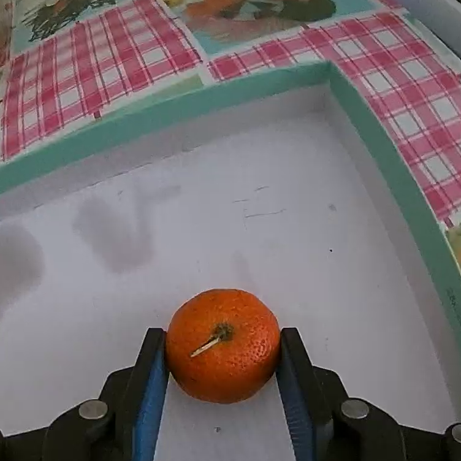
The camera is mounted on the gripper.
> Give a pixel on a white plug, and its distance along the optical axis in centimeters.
There isn't a white plug in this view.
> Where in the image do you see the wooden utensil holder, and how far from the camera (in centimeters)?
I can't answer that: there isn't a wooden utensil holder in the photo.
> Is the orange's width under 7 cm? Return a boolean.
True
